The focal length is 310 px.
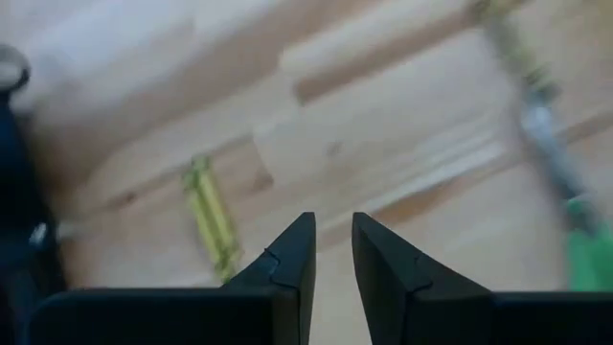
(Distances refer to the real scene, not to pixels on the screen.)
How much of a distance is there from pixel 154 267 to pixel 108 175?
0.261 feet

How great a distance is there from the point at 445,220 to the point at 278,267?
0.173 meters

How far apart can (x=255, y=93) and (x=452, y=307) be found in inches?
8.18

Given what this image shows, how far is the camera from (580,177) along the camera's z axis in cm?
20.0

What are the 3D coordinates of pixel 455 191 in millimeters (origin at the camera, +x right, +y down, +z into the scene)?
(99, 11, 209)

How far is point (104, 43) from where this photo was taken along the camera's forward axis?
9.55 inches

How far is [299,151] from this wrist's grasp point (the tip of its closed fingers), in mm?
119

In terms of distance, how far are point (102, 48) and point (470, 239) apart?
0.309 m

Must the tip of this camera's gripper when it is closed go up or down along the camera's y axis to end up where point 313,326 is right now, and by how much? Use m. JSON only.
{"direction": "down", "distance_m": 0.087}

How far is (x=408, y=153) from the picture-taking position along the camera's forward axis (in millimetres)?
213

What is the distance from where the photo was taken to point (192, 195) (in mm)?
229

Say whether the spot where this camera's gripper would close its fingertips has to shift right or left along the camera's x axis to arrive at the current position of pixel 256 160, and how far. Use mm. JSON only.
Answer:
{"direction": "left", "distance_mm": 48}

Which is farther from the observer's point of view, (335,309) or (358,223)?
(335,309)

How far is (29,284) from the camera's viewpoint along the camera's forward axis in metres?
0.218

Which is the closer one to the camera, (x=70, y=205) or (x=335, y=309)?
(x=335, y=309)

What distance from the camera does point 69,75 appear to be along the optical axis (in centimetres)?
24.5

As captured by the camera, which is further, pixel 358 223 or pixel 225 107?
pixel 225 107

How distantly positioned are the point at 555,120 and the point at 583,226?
0.070m

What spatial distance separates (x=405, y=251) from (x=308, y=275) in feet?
0.079

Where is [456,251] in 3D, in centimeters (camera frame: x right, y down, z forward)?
(9.9, 5.1, 20.7)

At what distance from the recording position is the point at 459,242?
207 millimetres

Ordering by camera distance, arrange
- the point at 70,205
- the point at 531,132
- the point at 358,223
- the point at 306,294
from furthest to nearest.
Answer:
1. the point at 70,205
2. the point at 531,132
3. the point at 358,223
4. the point at 306,294

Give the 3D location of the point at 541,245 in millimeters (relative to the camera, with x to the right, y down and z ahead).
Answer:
(152, 46, 201)

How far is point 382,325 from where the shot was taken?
0.243ft

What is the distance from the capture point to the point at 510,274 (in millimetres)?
203

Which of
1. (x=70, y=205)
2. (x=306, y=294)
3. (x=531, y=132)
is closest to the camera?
(x=306, y=294)

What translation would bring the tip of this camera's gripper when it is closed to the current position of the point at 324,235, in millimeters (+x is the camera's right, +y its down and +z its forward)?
(1, 23, 108)
